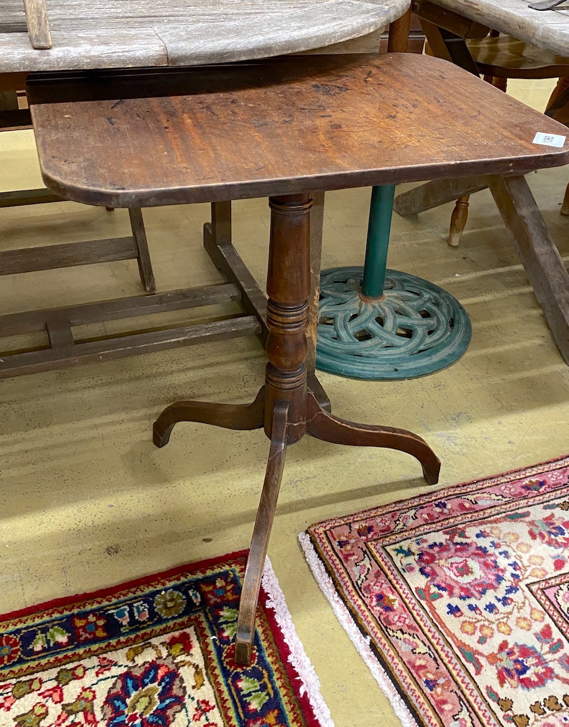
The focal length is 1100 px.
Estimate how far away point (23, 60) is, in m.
2.07
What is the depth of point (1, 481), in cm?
266.3
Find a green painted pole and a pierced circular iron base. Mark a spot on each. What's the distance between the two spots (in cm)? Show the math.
Green painted pole: at (378, 240), depth ≈ 312.5 cm
Pierced circular iron base: at (387, 327), depth ≈ 317.3 cm
Gap across the image ≈ 24.6 cm
Depth gap = 317.3 - 312.5 = 4.8 cm
Distance = sqrt(gap across the image^2 + depth gap^2) = sqrt(24.6^2 + 4.8^2) = 25.1 cm
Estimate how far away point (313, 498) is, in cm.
262.7
